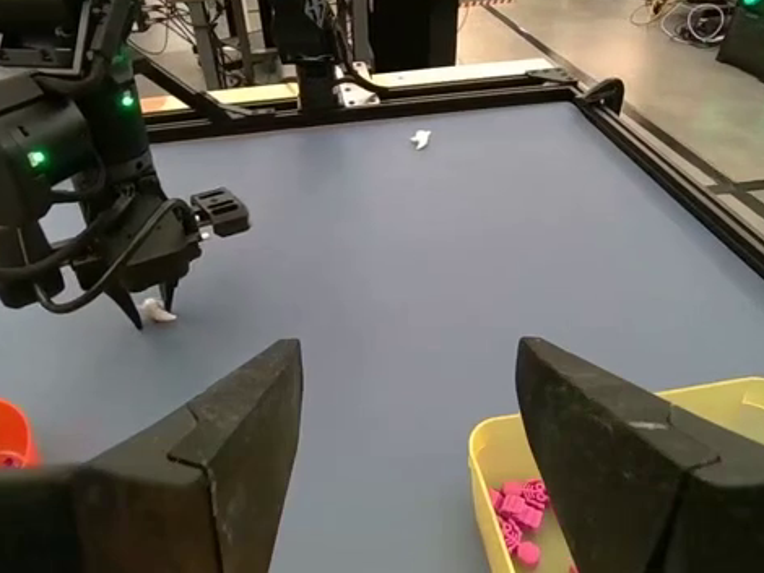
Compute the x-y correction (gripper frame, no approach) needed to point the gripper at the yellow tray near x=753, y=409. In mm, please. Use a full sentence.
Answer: Aligning the claw with the yellow tray near x=753, y=409 in the gripper's own frame takes 217 mm right and 123 mm down.
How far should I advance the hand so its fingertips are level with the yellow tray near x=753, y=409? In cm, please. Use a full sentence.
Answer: To be level with the yellow tray near x=753, y=409, the gripper must still advance 16.3 cm.
